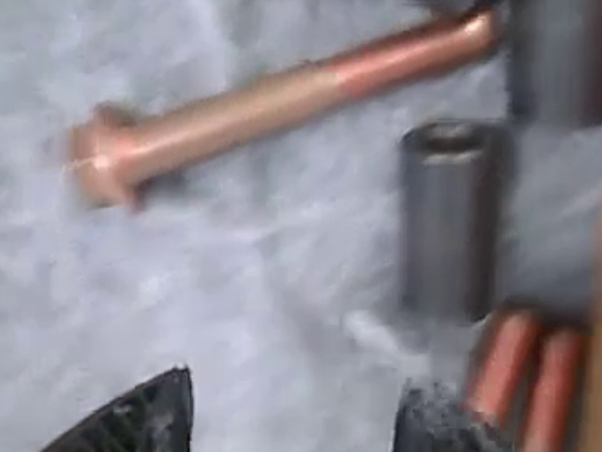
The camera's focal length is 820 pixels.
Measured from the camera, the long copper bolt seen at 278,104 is 15.6 cm away.
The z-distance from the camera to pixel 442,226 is 15.4 cm.
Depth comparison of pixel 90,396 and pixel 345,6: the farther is pixel 90,396.
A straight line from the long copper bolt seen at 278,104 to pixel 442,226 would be 3.8 cm long.
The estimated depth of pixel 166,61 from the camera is 15.6 cm.
